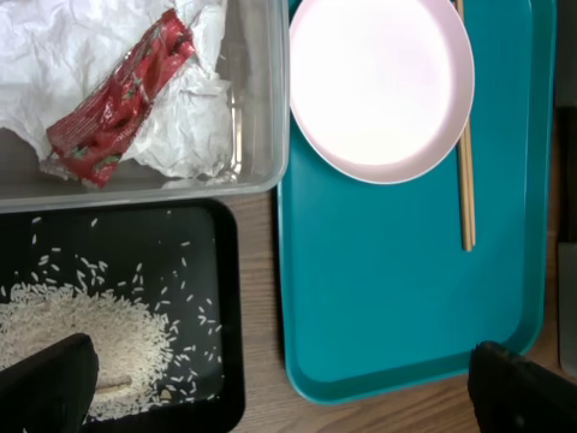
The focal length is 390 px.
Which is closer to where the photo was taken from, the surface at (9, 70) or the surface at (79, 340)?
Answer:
the surface at (79, 340)
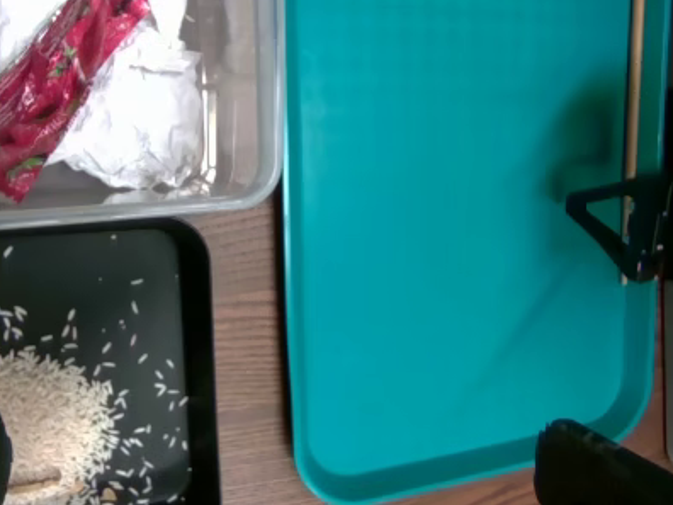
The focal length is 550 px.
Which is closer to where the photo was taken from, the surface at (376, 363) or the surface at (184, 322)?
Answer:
the surface at (184, 322)
